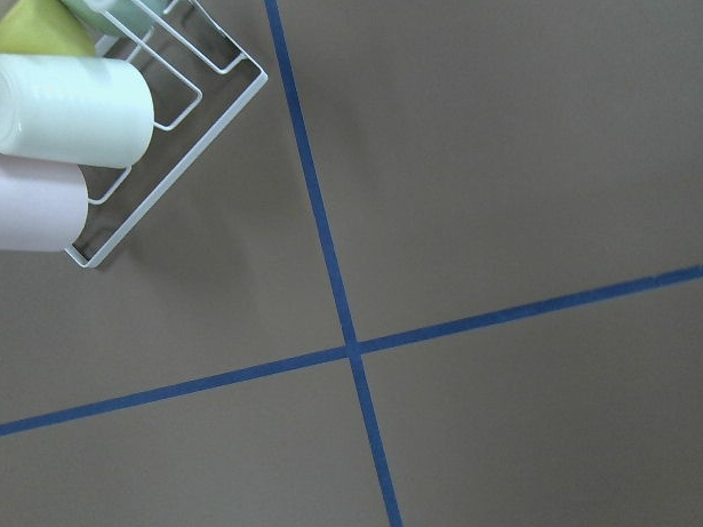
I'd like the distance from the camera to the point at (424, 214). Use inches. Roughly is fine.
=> approx. 16 in
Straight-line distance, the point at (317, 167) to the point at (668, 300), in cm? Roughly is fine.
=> approx. 28 cm
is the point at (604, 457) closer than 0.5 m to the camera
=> yes
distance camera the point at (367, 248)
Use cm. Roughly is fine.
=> approx. 42 cm
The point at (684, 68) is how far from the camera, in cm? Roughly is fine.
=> approx. 39 cm
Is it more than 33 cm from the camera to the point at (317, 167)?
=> yes
